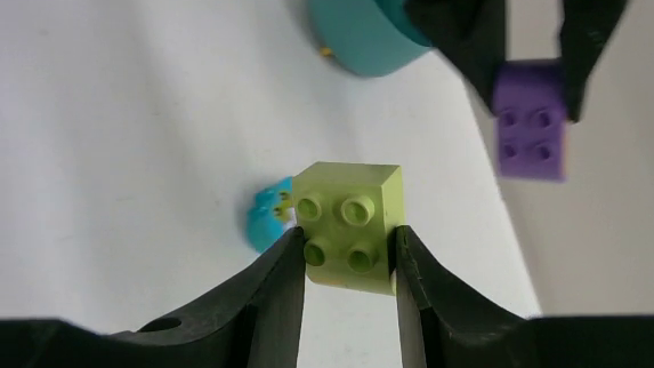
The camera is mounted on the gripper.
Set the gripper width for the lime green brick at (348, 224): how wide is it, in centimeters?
approximately 2.9 centimeters
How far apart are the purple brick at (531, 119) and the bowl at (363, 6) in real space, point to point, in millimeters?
approximately 283 millimeters
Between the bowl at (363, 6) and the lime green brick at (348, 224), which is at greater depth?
the bowl
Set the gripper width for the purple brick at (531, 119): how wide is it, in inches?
approximately 1.2 inches
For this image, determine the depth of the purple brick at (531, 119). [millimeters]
approximately 209 millimeters
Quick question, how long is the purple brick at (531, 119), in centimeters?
approximately 5.6 centimeters
